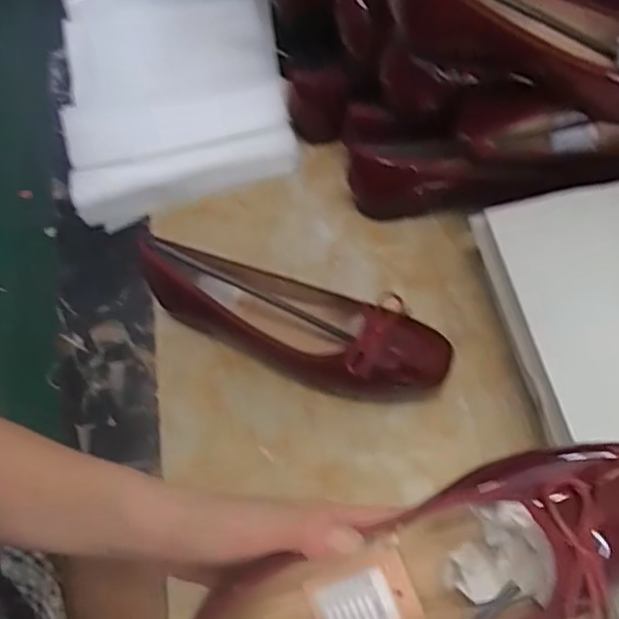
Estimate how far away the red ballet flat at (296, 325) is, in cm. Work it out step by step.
Opposite edges: (145, 280), (451, 370)
Physical span: about 24.7 cm
Span in the image = sqrt((451 - 145)^2 + (370 - 280)^2) = 319 px
Focal length: about 630 px
Distance = focal length * physical span / span in the image = 630 * 24.7 / 319 = 48.8 cm
